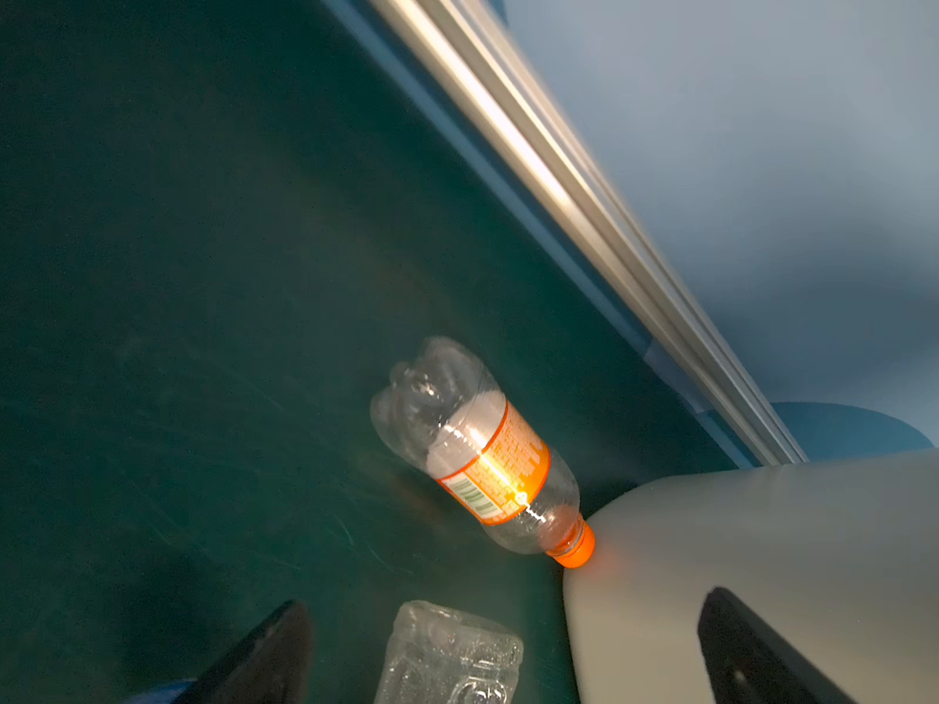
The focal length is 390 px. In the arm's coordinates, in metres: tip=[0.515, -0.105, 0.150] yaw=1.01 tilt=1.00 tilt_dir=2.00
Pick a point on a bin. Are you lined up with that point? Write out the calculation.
Bin: pixel (827, 549)
Where the gripper would land, going straight down: (323, 556)
Offset right in the picture ≈ 0.158 m
Offset up in the picture ≈ 0.004 m
Picture right, in the arm's axes = (cos(yaw), sin(yaw)) = (cos(1.01), sin(1.01)) = (0.532, 0.847)
Picture up, in the arm's axes = (-sin(yaw), cos(yaw)) = (-0.847, 0.532)
Move = offset right × picture right + offset up × picture up = 0.158 × (0.532, 0.847) + 0.004 × (-0.847, 0.532) = (0.081, 0.136) m
Target = tip + move = (0.515, -0.105) + (0.081, 0.136) = (0.596, 0.031) m
Length of the move = √(0.081² + 0.136²) = 0.158 m
Lined up (within 0.02 m)? 0.158 ≥ 0.02, so no
